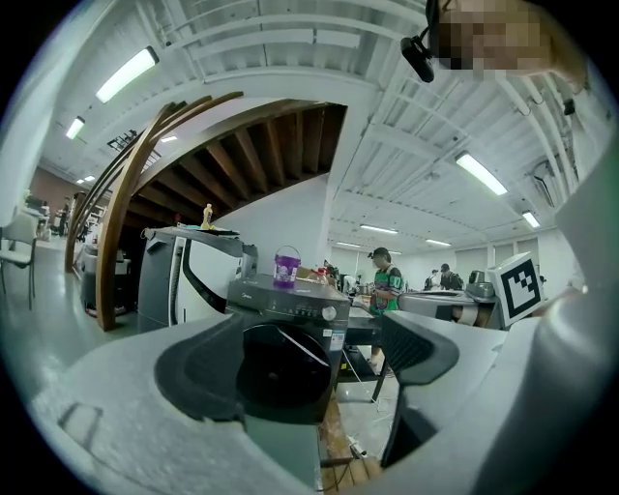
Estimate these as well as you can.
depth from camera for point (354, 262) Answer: About 18.1ft.
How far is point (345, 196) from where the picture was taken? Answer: About 10.1ft.
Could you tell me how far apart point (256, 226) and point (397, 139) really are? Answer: About 7.0ft.
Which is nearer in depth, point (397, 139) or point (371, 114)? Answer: Point (371, 114).
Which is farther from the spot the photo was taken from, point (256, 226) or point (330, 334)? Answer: Point (256, 226).
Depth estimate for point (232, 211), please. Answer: About 6.7ft.
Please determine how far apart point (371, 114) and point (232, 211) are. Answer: About 7.1ft.
